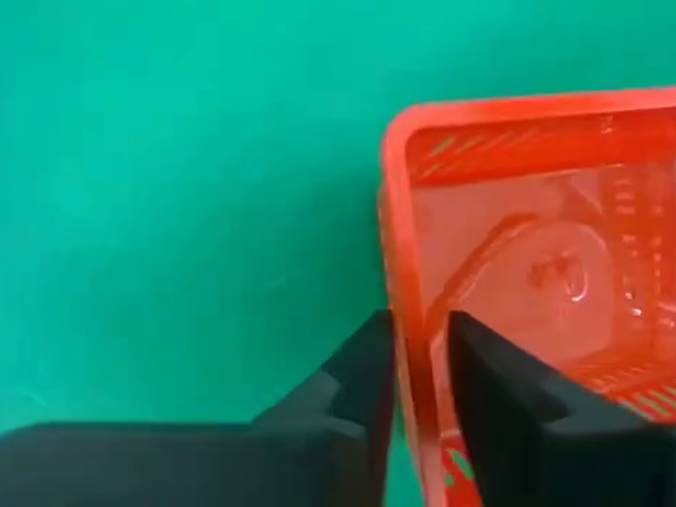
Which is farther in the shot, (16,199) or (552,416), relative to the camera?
(16,199)

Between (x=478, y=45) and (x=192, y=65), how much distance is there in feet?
0.289

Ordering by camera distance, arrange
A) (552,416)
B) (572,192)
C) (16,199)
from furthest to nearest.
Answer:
(572,192) → (16,199) → (552,416)

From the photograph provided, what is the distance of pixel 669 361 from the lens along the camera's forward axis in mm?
157

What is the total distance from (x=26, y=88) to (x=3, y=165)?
0.80 inches

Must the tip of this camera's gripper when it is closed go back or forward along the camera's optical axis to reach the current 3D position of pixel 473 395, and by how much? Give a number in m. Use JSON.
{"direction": "back", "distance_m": 0.027}

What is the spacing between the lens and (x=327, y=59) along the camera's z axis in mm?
135

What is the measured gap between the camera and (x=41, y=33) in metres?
0.121

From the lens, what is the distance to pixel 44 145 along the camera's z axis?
12.3 centimetres

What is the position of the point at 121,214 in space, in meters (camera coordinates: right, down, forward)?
(-0.058, -0.010, 0.128)

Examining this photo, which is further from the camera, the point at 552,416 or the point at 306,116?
the point at 306,116

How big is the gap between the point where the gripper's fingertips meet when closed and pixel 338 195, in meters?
0.053

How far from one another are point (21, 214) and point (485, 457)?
4.90 inches

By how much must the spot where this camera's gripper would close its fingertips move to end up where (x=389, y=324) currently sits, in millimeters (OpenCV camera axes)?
(-9, -5, -11)

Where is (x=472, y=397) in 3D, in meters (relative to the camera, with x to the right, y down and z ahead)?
(0.025, 0.027, 0.082)

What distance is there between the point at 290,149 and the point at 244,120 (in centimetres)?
1.5

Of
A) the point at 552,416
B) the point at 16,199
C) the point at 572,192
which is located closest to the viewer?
the point at 552,416

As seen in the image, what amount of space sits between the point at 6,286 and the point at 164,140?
5.5cm

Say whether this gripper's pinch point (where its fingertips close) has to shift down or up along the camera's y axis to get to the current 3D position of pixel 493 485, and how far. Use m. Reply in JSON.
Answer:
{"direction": "down", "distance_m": 0.019}

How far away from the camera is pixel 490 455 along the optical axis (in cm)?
7.3

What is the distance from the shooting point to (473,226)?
14.0 cm

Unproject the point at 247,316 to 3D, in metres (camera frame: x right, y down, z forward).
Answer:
(-0.026, 0.018, 0.136)

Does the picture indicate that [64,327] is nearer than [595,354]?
Yes

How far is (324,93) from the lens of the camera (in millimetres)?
136

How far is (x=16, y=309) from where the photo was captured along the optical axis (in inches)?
4.91

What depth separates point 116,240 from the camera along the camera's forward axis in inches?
5.04
